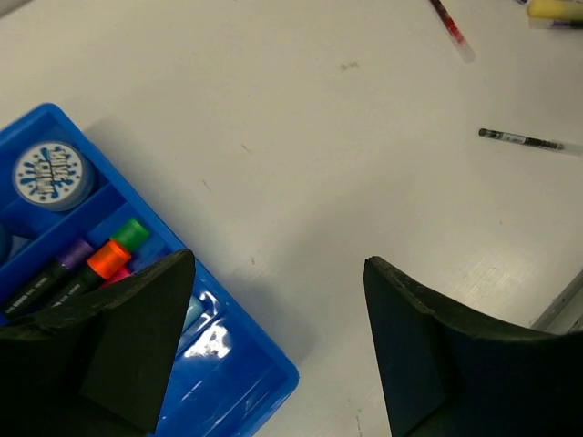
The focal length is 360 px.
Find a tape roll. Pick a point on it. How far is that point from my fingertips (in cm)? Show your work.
Where the fingertips would meet: pixel (276, 261), depth ≈ 14.9 cm
Tape roll: pixel (51, 176), depth ≈ 32.6 cm
Ahead = object depth - fingertip depth = 32.6 - 14.9 = 17.7 cm
Right of the fingertips ≈ -21.5 cm
Down from the fingertips ≈ -5.9 cm
Straight-line distance = sqrt(ahead^2 + right^2 + down^2) = sqrt(17.7^2 + (-21.5)^2 + (-5.9)^2) = 28.5 cm
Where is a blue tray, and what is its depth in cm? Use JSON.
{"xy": [265, 365], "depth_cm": 38.0}
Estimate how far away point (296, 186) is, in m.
0.425
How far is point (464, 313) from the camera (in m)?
0.087
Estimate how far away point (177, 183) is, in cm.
41.2
